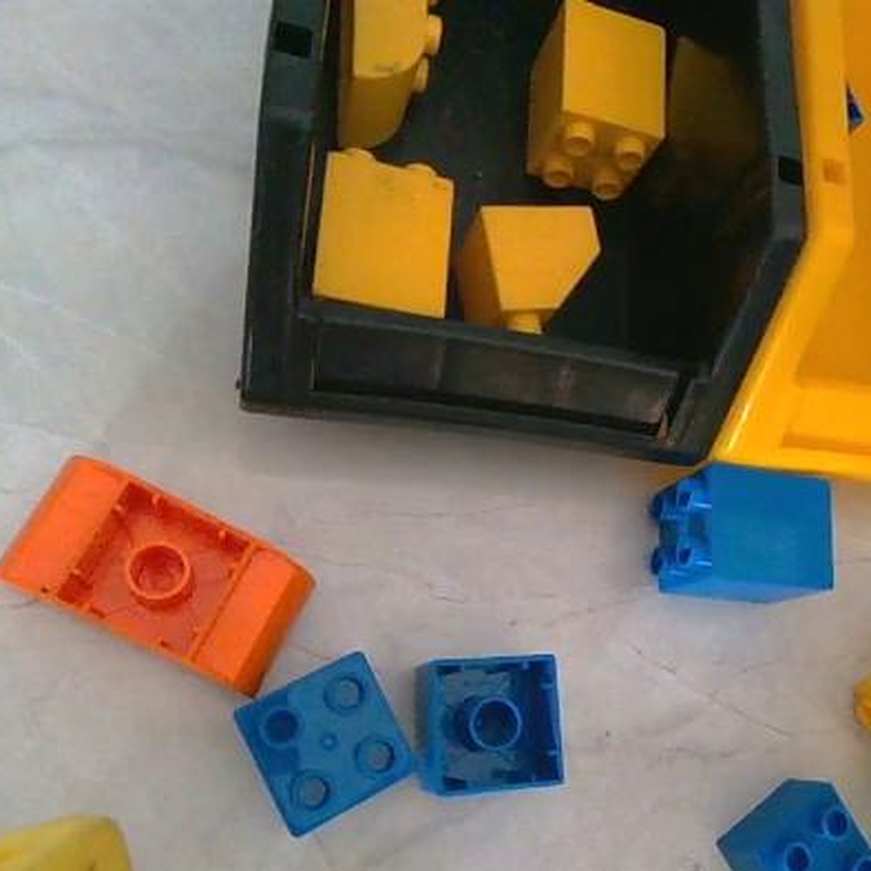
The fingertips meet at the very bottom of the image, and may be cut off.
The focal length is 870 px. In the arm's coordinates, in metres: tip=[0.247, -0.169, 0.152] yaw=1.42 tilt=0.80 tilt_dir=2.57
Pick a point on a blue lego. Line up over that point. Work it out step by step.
Blue lego: pixel (803, 863)
Where the gripper would land: (366, 812)
Gap right in the picture: about 0.115 m
Gap up in the picture: about -0.015 m
Picture right, in the arm's axes = (cos(yaw), sin(yaw)) = (cos(1.42), sin(1.42)) = (0.150, 0.989)
Picture up, in the arm's axes = (-sin(yaw), cos(yaw)) = (-0.989, 0.150)
Move = gap right * picture right + gap up * picture up = 0.115 * (0.150, 0.989) + (-0.015) * (-0.989, 0.150) = (0.032, 0.111) m
New position = tip + move = (0.247, -0.169) + (0.032, 0.111) = (0.279, -0.058) m
Distance to move = sqrt(0.032^2 + 0.111^2) = 0.116 m
Lined up already (within 0.02 m)? 0.116 >= 0.02, so no
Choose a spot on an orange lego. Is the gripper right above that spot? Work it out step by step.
Orange lego: pixel (111, 547)
Where the gripper would land: (366, 812)
Gap right in the picture: about -0.058 m
Gap up in the picture: about 0.057 m
Picture right, in the arm's axes = (cos(yaw), sin(yaw)) = (cos(1.42), sin(1.42)) = (0.150, 0.989)
Picture up, in the arm's axes = (-sin(yaw), cos(yaw)) = (-0.989, 0.150)
Move = gap right * picture right + gap up * picture up = -0.058 * (0.150, 0.989) + 0.057 * (-0.989, 0.150) = (-0.065, -0.049) m
New position = tip + move = (0.247, -0.169) + (-0.065, -0.049) = (0.182, -0.218) m
Distance to move = sqrt((-0.065)^2 + (-0.049)^2) = 0.081 m
Lined up (within 0.02 m)? 0.081 >= 0.02, so no
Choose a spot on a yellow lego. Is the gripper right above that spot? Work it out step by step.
Yellow lego: pixel (602, 65)
Where the gripper would land: (366, 812)
Gap right in the picture: about 0.051 m
Gap up in the picture: about 0.201 m
Picture right, in the arm's axes = (cos(yaw), sin(yaw)) = (cos(1.42), sin(1.42)) = (0.150, 0.989)
Picture up, in the arm's axes = (-sin(yaw), cos(yaw)) = (-0.989, 0.150)
Move = gap right * picture right + gap up * picture up = 0.051 * (0.150, 0.989) + 0.201 * (-0.989, 0.150) = (-0.191, 0.081) m
New position = tip + move = (0.247, -0.169) + (-0.191, 0.081) = (0.056, -0.088) m
Distance to move = sqrt((-0.191)^2 + 0.081^2) = 0.207 m
Lined up (within 0.02 m)? 0.207 >= 0.02, so no
